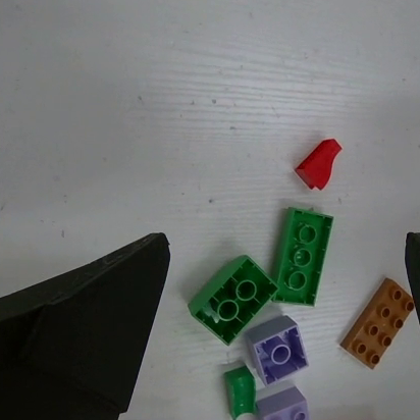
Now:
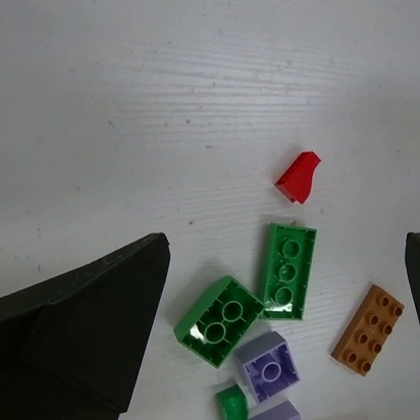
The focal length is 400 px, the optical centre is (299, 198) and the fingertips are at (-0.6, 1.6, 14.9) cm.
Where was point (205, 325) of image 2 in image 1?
[219, 302]
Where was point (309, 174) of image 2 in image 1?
[329, 162]
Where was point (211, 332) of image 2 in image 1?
[224, 309]
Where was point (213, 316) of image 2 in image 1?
[227, 294]
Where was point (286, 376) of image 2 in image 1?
[295, 361]
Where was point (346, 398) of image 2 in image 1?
[353, 389]
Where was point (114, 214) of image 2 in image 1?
[137, 187]
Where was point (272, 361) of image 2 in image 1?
[282, 343]
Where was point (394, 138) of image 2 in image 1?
[414, 132]
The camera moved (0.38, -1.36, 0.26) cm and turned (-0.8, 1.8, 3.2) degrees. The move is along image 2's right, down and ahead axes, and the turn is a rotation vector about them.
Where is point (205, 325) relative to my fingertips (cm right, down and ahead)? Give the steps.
In image 1: (219, 302)
Lens distortion: small
Corrected for the turn = (219, 302) rotated by (0.8, -1.8, -3.2) degrees = (212, 301)
Disparity in y = 301 - 325 = -24 px
Pixels from centre = 301 - 198 = 103 px
Depth = (focal length × move down - pixels from centre × move ahead) / disparity = (400 × (-1.36) - 103 × 0.26) / (-24) = (-544 - 26.78) / (-24) = -570.78 / (-24) = 23.8 cm
Right of the camera = (x - centre x) × depth / focal length = (205 - 299) × 23.8 / 400 = -5.6 cm
Down from the camera = (y - centre y) × depth / focal length = (325 - 198) × 23.8 / 400 = 7.6 cm
Offset = (right, down, depth) - fingertips = (-5.6, 7.6, 23.8) - (-0.6, 1.6, 14.9) = (-5.0, 6.0, 8.9) cm
If I closed now, would that point be between the fingertips? no
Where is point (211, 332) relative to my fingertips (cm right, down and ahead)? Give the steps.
In image 1: (224, 309)
Lens distortion: small
Corrected for the turn = (224, 309) rotated by (0.8, -1.8, -3.2) degrees = (217, 308)
Disparity in y = 308 - 332 = -24 px
Pixels from centre = 308 - 198 = 110 px
Depth = (focal length × move down - pixels from centre × move ahead) / disparity = (400 × (-1.36) - 110 × 0.26) / (-24) = (-544 - 28.6) / (-24) = -572.6 / (-24) = 23.9 cm
Right of the camera = (x - centre x) × depth / focal length = (211 - 299) × 23.9 / 400 = -5.3 cm
Down from the camera = (y - centre y) × depth / focal length = (332 - 198) × 23.9 / 400 = 8.0 cm
Offset = (right, down, depth) - fingertips = (-5.3, 8.0, 23.9) - (-0.6, 1.6, 14.9) = (-4.7, 6.4, 9.0) cm
If I closed now, would that point be between the fingertips? no
